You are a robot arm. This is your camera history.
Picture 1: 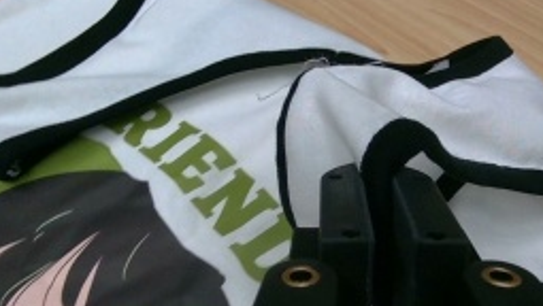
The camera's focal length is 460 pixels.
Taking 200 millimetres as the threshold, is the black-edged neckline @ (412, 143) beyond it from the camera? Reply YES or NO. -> NO
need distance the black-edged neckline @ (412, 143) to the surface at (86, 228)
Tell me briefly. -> Estimated: 125 millimetres.
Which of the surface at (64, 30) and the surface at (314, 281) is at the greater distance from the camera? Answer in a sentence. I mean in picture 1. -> That's the surface at (64, 30).
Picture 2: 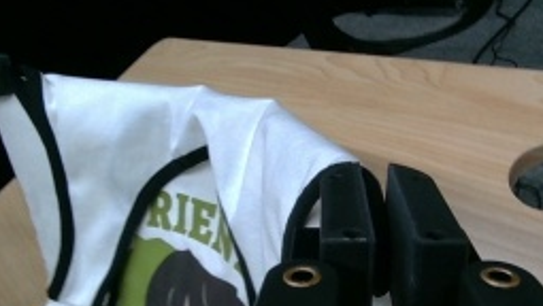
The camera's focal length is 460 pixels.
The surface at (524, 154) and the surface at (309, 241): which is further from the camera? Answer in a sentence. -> The surface at (524, 154) is the farther one.
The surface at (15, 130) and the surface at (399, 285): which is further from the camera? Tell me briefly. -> Farther: the surface at (15, 130)
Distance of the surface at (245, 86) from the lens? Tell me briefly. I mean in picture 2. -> Close to 478 millimetres.
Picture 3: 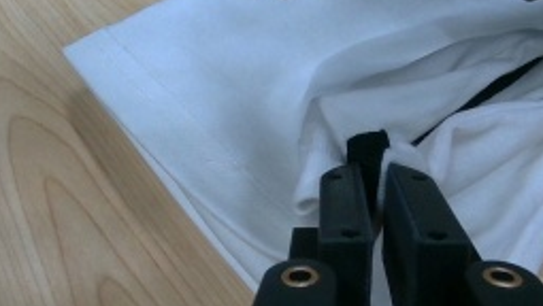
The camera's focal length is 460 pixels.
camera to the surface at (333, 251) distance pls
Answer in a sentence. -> I'd say 76 millimetres.
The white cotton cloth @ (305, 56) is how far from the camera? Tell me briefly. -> Roughly 194 millimetres.
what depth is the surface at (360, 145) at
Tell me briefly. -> Estimated at 130 millimetres.
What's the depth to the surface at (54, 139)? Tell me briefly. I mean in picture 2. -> Roughly 299 millimetres from the viewpoint.
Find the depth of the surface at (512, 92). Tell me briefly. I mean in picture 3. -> 168 millimetres from the camera.
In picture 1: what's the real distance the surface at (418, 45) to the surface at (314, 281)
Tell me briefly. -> Just about 196 millimetres.
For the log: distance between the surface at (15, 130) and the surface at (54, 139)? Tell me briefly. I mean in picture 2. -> About 34 millimetres, straight-line.
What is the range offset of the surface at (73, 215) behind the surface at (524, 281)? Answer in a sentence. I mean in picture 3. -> That's about 103 millimetres.
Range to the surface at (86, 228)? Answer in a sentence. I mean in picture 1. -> It's 174 millimetres away.
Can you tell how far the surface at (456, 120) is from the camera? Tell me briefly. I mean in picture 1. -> Estimated at 141 millimetres.
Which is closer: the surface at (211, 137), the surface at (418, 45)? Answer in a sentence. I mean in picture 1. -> The surface at (211, 137) is nearer.
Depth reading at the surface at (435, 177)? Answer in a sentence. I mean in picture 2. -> That's 287 millimetres.
